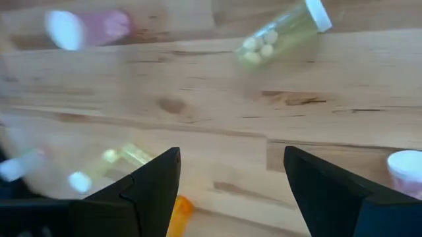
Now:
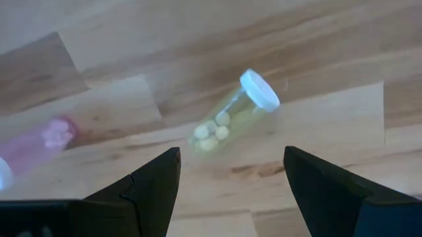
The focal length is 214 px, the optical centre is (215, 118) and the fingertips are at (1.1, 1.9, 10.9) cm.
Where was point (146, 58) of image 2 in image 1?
out of view
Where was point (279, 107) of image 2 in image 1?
[326, 37]
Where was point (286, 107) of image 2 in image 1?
[333, 38]
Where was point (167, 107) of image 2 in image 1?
[223, 18]
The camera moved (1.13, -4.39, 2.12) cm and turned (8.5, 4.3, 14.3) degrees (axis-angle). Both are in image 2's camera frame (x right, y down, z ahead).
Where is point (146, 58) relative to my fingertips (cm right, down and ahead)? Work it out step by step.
Match in image 1: out of view, so can't triangulate
Estimated depth ~ 14.5 cm
Right of the camera = (x - centre x) * depth / focal length = (146 - 215) * 14.5 / 214 = -4.7 cm
Down from the camera = (y - centre y) * depth / focal length = (58 - 118) * 14.5 / 214 = -4.1 cm
From the fingertips = (right, down, depth) - fingertips = (-4.7, -4.1, 14.5) - (1.1, 1.9, 10.9) = (-5.8, -6.0, 3.6) cm
Would the fingertips close on that exact spot? no
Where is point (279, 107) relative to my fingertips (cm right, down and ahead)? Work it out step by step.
Match in image 1: (326, 37)
Lens distortion: small
Corrected for the turn = (326, 37) rotated by (-8.5, -4.3, -14.3) degrees = (284, 53)
Disparity in y = 53 - 107 = -54 px
Pixels from centre = 53 - 118 = -65 px
Depth = (focal length * move down - pixels from centre * move ahead) / disparity = (214 * (-4.39) - (-65) * 2.12) / (-54) = (-939.46 - (-137.8)) / (-54) = -801.66 / (-54) = 14.8 cm
Right of the camera = (x - centre x) * depth / focal length = (279 - 215) * 14.8 / 214 = 4.4 cm
Down from the camera = (y - centre y) * depth / focal length = (107 - 118) * 14.8 / 214 = -0.8 cm
From the fingertips = (right, down, depth) - fingertips = (4.4, -0.8, 14.8) - (1.1, 1.9, 10.9) = (3.3, -2.7, 3.9) cm
Would the fingertips close on that exact spot? no
